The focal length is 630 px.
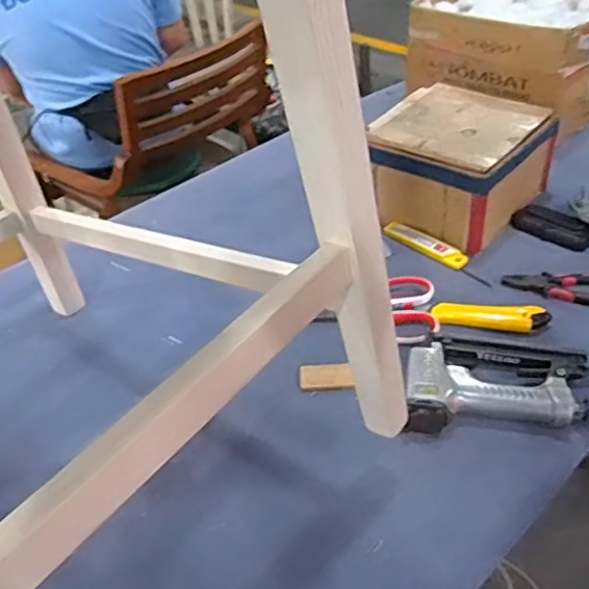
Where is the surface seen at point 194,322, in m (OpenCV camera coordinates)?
(-0.126, 0.035, 0.799)

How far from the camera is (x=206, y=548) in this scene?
555 millimetres

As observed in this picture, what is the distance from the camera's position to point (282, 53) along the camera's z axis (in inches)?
15.47

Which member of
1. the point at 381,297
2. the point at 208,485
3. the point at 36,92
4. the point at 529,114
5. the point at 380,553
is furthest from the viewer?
the point at 36,92

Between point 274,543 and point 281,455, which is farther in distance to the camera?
point 281,455

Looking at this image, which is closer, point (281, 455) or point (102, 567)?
point (102, 567)

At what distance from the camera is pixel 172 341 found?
30.80 inches

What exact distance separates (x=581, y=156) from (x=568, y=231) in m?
0.291

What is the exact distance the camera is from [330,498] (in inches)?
22.60

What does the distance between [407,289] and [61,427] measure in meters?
0.448

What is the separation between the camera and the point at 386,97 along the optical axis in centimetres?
133.1

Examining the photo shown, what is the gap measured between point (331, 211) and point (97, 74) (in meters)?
1.385

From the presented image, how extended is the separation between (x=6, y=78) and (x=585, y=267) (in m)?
1.494

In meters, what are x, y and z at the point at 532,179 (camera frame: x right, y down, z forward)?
(0.362, -0.175, 0.951)

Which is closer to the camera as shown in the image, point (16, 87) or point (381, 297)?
point (381, 297)

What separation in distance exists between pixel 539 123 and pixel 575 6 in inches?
14.84

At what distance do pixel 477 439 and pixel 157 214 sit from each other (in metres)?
0.642

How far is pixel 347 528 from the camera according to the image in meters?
0.550

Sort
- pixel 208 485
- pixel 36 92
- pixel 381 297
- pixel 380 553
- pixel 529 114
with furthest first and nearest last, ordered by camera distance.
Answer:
pixel 36 92 → pixel 529 114 → pixel 208 485 → pixel 380 553 → pixel 381 297

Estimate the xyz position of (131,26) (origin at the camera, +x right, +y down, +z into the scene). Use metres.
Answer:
(-0.405, -0.667, 1.621)

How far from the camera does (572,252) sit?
2.775 feet

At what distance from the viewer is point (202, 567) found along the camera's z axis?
54.3cm

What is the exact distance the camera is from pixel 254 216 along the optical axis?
971mm
